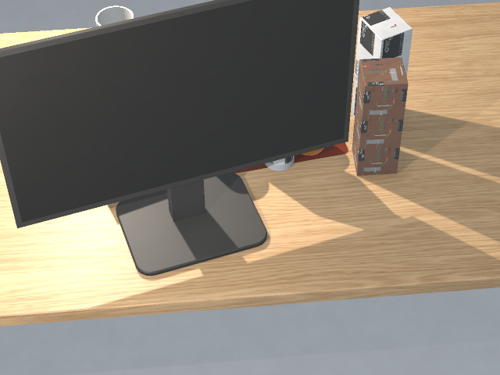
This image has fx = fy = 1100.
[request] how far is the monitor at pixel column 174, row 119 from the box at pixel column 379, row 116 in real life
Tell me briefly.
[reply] I get 0.36 metres.
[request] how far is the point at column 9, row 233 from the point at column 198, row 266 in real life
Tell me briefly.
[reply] I get 0.32 metres.
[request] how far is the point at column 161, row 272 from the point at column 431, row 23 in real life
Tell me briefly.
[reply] I get 0.80 metres.
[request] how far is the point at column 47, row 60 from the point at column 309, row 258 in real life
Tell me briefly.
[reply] I get 0.54 metres.
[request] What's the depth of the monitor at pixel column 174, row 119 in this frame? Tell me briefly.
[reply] The monitor at pixel column 174, row 119 sits about 1.62 metres away.
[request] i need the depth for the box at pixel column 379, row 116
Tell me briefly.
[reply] Roughly 1.77 metres.
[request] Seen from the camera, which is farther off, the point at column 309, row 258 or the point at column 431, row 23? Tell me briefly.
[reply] The point at column 431, row 23 is the farther one.
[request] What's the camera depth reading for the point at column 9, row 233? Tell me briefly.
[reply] The depth is 1.79 metres.
